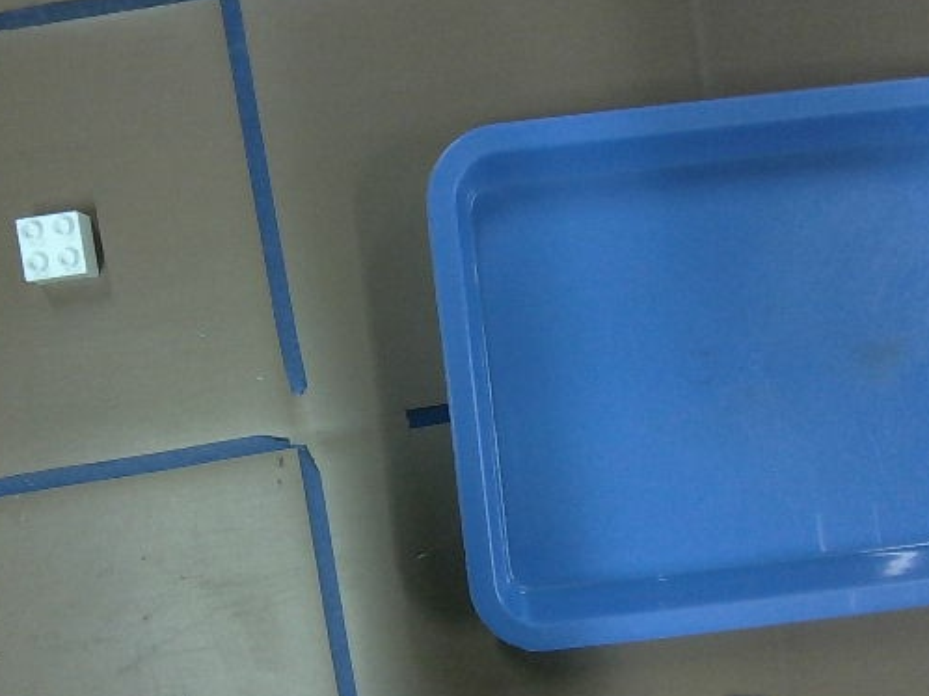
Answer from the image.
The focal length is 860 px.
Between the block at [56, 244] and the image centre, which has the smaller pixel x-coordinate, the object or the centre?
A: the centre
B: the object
B: the object
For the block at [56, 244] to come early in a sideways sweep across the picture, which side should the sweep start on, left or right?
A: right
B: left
B: left
